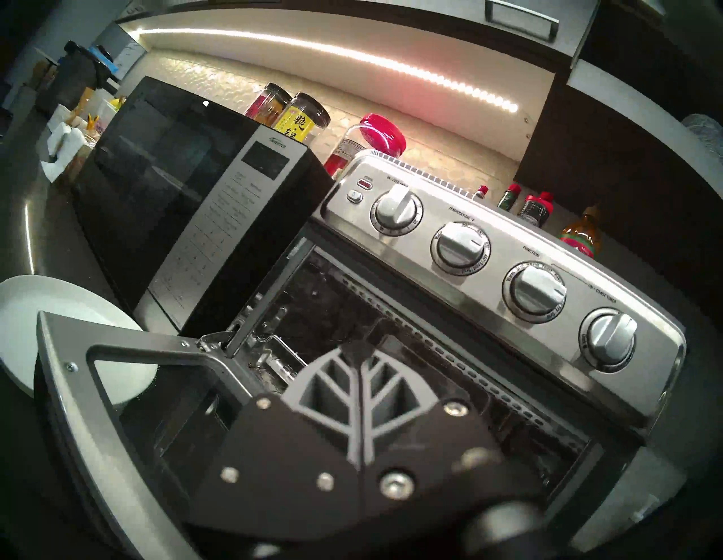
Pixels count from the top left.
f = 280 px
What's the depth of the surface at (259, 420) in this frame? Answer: roughly 6.7cm
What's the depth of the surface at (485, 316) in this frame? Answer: roughly 22.0cm
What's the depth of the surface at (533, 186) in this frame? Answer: roughly 56.8cm
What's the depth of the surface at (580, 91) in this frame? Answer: roughly 31.1cm
